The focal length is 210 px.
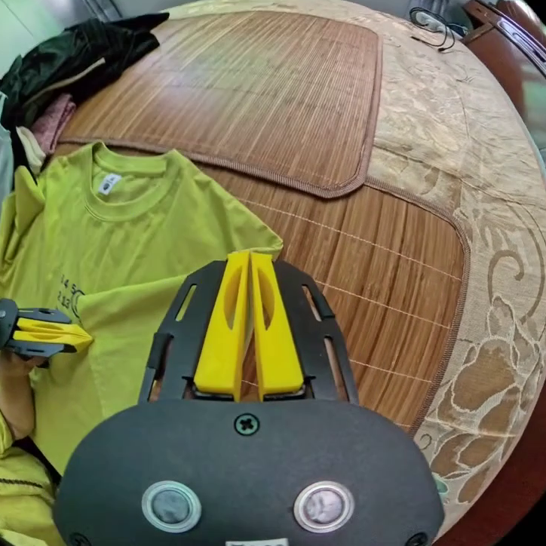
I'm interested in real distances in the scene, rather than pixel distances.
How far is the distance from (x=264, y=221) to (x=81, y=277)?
11.81 inches

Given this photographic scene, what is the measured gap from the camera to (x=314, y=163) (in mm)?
258

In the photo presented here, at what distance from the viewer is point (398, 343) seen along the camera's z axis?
0.23m

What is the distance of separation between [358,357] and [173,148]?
0.38 m

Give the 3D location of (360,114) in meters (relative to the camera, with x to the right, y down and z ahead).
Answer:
(0.149, -0.254, 0.270)

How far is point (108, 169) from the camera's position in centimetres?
25.8

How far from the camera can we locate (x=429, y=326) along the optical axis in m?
0.23

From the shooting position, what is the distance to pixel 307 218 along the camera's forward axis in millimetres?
251

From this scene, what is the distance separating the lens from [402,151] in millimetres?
259

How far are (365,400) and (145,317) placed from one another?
294mm

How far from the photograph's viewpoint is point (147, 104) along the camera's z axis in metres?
0.28

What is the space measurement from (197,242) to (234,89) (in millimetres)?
290

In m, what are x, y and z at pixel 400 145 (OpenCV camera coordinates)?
(0.204, -0.194, 0.261)

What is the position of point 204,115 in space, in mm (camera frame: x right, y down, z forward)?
(-105, -256, 272)

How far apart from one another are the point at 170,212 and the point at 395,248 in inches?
11.60

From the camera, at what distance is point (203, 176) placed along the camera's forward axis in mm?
252

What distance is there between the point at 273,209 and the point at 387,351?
8.77 inches

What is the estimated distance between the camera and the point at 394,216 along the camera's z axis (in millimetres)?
248
